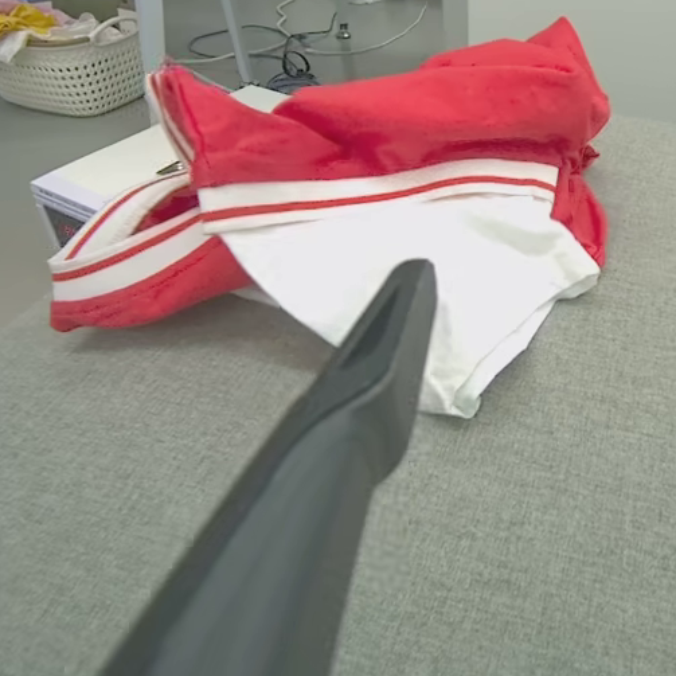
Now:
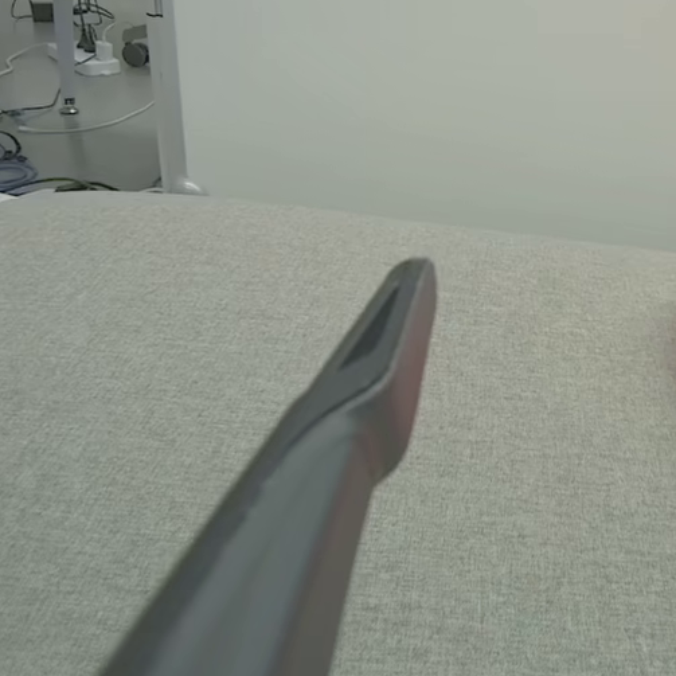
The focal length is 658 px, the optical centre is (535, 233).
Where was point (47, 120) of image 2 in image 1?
[326, 43]
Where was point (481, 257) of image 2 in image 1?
out of view
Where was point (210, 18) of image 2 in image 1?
out of view
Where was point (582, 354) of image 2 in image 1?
out of view
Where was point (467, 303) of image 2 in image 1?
out of view
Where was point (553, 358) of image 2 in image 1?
out of view
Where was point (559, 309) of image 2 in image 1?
out of view
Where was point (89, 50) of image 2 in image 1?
out of view
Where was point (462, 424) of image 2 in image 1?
out of view
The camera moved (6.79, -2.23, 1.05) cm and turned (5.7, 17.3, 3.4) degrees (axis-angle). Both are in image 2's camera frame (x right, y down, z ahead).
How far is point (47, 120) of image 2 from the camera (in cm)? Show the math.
Match in image 1: (326, 43)
Lens distortion: too large to triangulate
Depth by eye: about 141.9 cm
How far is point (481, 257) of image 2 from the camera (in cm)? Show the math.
Match in image 1: out of view, so can't triangulate
Depth by eye: about 44.7 cm
